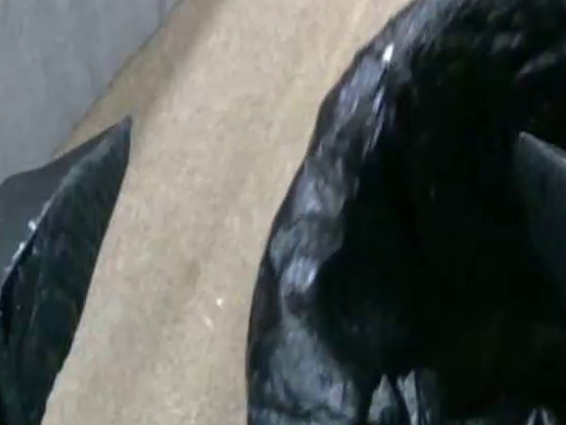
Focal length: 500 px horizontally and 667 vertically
Using depth, how far is the surface at (178, 381) from the surface at (543, 107)?
A: 29.6 cm
B: 51.3 cm
C: 17.1 cm
Answer: A: 29.6 cm
Distance of the surface at (388, 5) relative to the surface at (154, 210)?
A: 7.0 cm
B: 66.7 cm
C: 14.9 cm
D: 31.5 cm
Answer: D: 31.5 cm
camera distance: the surface at (178, 381) less than the surface at (154, 210)?
A: No
B: Yes
Answer: B: Yes
whats closer to the camera the surface at (388, 5) or the surface at (112, 315)
A: the surface at (388, 5)
B: the surface at (112, 315)
Answer: B: the surface at (112, 315)
